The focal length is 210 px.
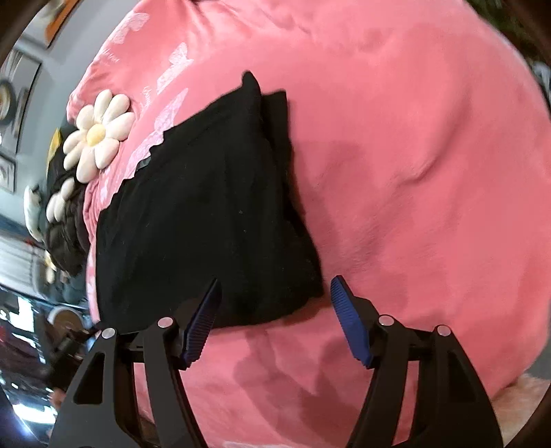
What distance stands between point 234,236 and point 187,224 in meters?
0.048

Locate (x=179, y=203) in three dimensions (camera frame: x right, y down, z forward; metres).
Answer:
(-0.082, -0.018, 0.169)

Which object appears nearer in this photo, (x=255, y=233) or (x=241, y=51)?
(x=255, y=233)

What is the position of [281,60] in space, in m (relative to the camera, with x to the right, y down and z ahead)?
(0.009, -0.242, 0.246)

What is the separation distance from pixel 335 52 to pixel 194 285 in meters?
0.307

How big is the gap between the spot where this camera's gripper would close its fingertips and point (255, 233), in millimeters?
35

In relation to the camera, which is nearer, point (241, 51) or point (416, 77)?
point (416, 77)

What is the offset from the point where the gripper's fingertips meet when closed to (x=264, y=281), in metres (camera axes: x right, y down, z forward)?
(-0.008, -0.002, -0.001)

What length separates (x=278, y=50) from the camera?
10.38 inches

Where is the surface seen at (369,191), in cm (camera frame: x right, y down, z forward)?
(6.5, -2.3, 13.6)

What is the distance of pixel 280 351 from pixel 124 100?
120.1cm

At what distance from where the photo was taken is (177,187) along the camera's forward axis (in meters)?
0.177

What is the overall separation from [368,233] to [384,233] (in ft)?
0.036

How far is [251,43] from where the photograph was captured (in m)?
0.335

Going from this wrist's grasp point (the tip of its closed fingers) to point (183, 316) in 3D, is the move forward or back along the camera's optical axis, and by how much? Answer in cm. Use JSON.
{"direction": "back", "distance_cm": 5.4}

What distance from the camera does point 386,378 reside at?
4.4 centimetres

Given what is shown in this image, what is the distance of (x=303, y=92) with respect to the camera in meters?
0.198

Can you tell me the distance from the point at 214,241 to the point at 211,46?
0.714 m

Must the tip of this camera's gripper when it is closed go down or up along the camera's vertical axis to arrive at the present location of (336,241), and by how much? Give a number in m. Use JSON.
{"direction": "up", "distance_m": 0.026}

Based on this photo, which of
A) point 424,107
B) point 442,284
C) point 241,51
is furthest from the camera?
point 241,51

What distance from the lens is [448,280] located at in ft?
0.324

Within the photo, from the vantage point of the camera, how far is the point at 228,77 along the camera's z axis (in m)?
0.288

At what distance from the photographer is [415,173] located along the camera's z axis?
0.407 feet

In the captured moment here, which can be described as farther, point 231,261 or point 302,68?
point 302,68

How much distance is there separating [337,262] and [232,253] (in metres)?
0.069

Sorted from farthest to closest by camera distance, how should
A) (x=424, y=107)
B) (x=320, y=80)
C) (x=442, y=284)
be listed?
(x=320, y=80)
(x=424, y=107)
(x=442, y=284)

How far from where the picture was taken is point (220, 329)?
0.503 feet
